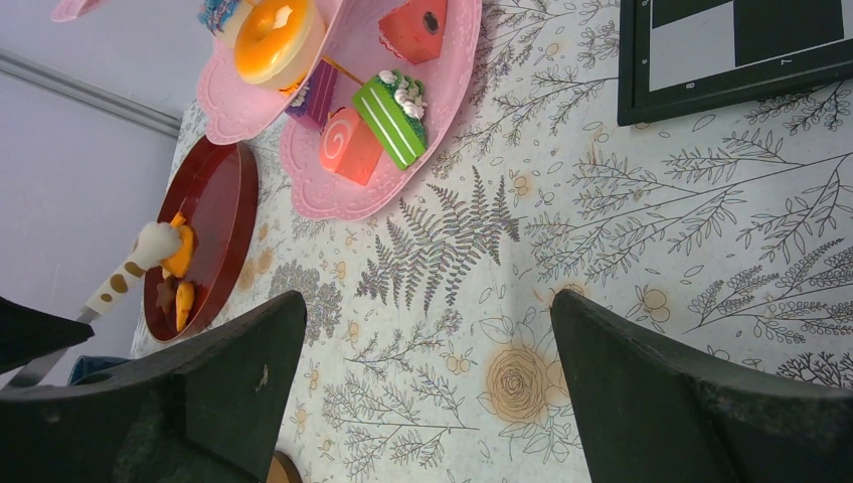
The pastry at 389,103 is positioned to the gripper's left.
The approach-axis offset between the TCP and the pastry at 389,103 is 21.6 cm.
